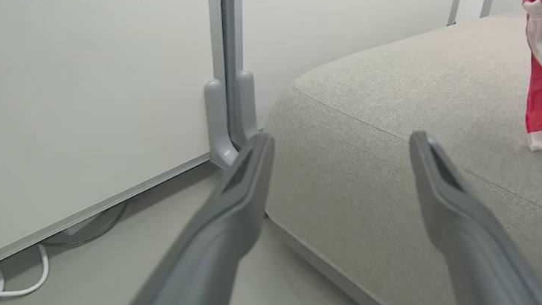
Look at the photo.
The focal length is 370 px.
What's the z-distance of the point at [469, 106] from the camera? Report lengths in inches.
15.4in
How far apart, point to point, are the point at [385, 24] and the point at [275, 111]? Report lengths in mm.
718mm
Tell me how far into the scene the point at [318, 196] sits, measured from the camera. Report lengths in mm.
489mm
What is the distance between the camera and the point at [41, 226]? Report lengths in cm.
66.8cm
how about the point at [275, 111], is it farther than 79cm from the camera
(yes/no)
no
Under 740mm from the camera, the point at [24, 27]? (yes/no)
yes
